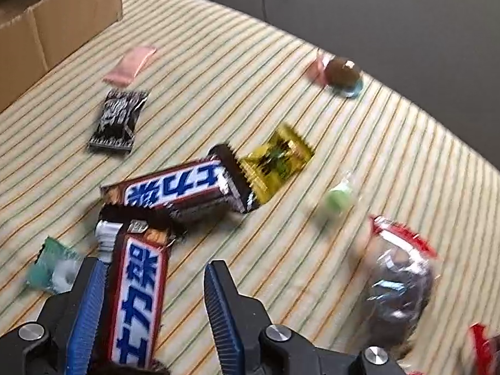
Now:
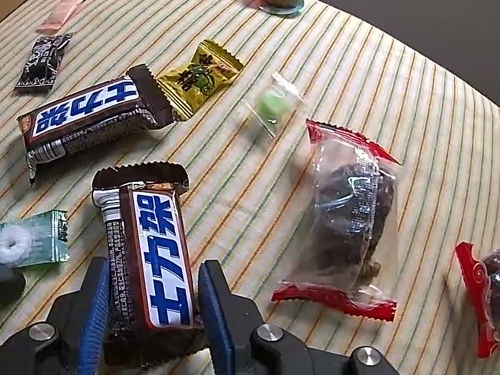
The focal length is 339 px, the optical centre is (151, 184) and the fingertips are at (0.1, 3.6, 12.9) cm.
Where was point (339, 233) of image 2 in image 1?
[390, 321]
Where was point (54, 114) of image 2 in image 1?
[145, 191]
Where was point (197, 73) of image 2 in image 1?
[277, 159]
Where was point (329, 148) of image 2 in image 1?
[381, 238]
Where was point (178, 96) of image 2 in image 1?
[257, 180]
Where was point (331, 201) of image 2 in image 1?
[386, 294]
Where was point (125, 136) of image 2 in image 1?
[209, 217]
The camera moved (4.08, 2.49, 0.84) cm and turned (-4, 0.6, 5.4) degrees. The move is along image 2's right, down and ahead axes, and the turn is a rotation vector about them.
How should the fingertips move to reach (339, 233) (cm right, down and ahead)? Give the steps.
Same point in image 1: (390, 321)
Lens distortion: too large to triangulate
Estimated depth ≈ 10.8 cm
Right of the camera ≈ 6.8 cm
Down from the camera ≈ 1.8 cm
Offset = (right, down, depth) - fingertips = (6.8, 1.8, 10.8) - (0.1, 3.6, 12.9) = (6.7, -1.8, -2.1) cm
Would closing now pinch that exact spot? no
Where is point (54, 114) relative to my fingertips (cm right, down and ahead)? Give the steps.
Same point in image 1: (145, 191)
Lens distortion: small
Corrected for the turn = (145, 191) rotated by (4, -0.6, -5.4) degrees = (141, 168)
Shift in x = 141 - 54 = 87 px
Pixels from centre = 141 - 151 = -10 px
Depth = (focal length × move right - pixels from centre × move ahead) / shift = (339 × 4.08 - (-10) × 0.84) / 87 = (1383.12 - (-8.4)) / 87 = 1391.52 / 87 = 16.0 cm
Right of the camera ≈ -4.8 cm
Down from the camera ≈ -3.4 cm
Offset = (right, down, depth) - fingertips = (-4.8, -3.4, 16.0) - (0.1, 3.6, 12.9) = (-4.9, -7.0, 3.1) cm
Would closing now pinch that exact spot? no
